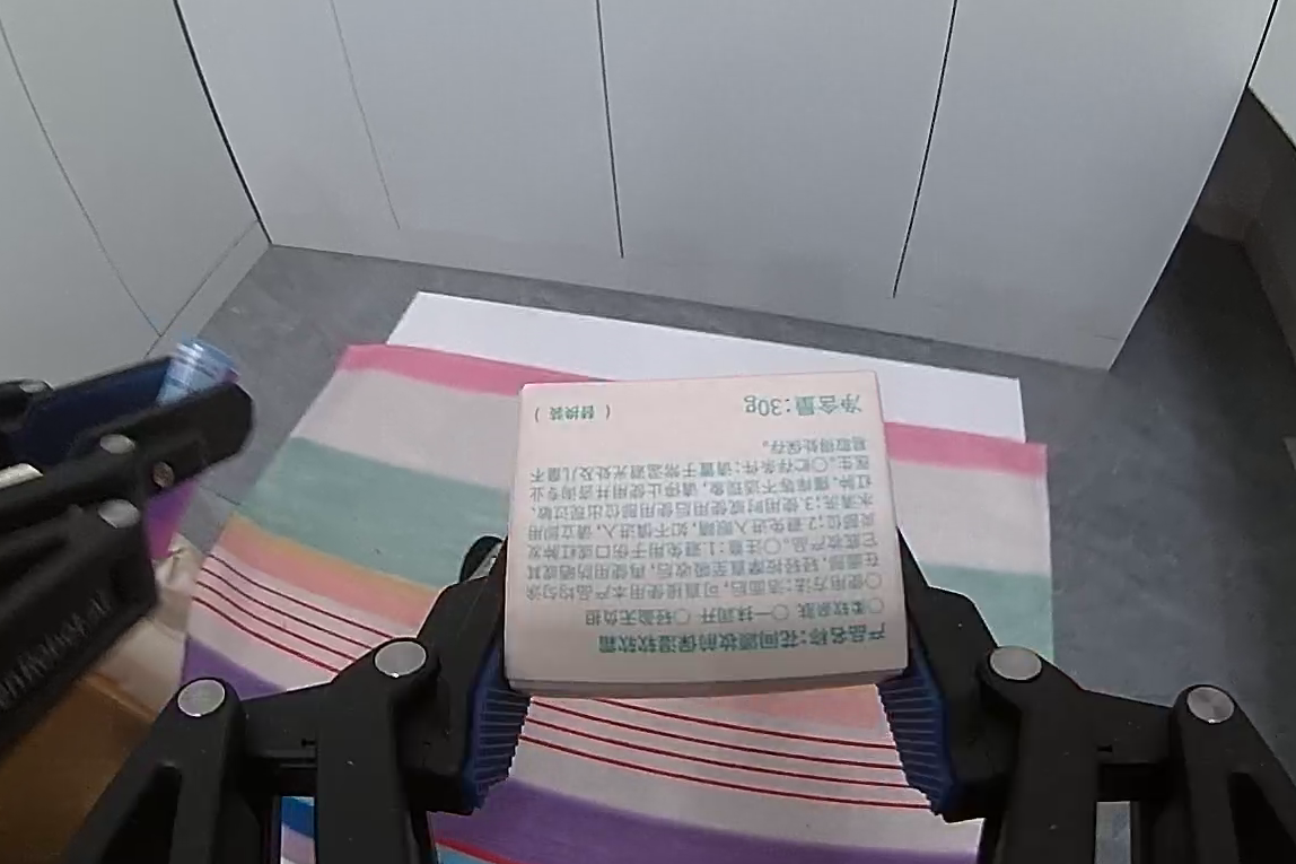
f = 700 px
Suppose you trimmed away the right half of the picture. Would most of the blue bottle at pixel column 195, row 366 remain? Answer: Yes.
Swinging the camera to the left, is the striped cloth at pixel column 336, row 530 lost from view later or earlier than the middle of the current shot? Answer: Later.
